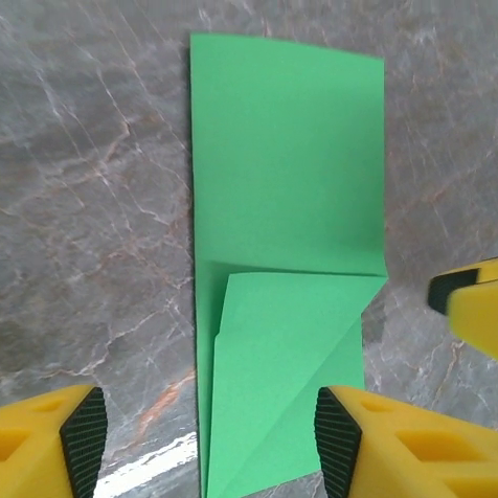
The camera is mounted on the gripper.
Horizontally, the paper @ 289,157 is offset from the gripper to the right.
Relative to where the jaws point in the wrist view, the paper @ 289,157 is 0.028 meters up.
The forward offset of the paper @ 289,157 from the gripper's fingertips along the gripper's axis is 0.125 meters.
